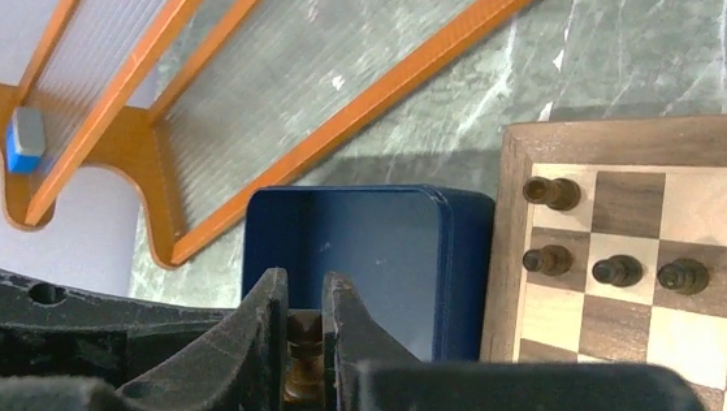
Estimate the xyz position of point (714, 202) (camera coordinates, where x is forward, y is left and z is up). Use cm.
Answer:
(24.7, -14.9, 0.1)

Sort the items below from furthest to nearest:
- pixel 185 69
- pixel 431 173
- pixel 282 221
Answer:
pixel 185 69
pixel 282 221
pixel 431 173

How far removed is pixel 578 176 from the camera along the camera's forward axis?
28.8cm

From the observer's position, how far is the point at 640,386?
0.034 metres

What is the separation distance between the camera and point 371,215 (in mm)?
413

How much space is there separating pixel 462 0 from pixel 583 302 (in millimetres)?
203

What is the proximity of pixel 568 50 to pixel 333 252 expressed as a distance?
220 millimetres

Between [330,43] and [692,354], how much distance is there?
1.082ft

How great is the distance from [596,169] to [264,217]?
0.246 meters

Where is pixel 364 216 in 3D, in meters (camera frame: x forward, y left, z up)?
(0.419, 0.000, -0.008)

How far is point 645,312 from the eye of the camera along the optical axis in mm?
262

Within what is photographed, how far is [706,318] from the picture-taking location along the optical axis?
0.806 ft

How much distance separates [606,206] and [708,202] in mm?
42

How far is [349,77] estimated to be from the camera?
1.437 feet

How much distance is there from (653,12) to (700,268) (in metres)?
0.132

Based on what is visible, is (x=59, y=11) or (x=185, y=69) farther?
(x=185, y=69)

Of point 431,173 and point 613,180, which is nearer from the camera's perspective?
point 613,180

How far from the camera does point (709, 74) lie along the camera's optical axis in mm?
274

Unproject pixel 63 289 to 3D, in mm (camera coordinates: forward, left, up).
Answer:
(151, 84, -23)

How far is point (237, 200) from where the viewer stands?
507mm

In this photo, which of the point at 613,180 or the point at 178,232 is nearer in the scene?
the point at 613,180

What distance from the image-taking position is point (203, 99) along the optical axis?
23.15 inches

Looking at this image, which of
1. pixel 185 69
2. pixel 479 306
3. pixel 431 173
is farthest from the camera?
pixel 185 69
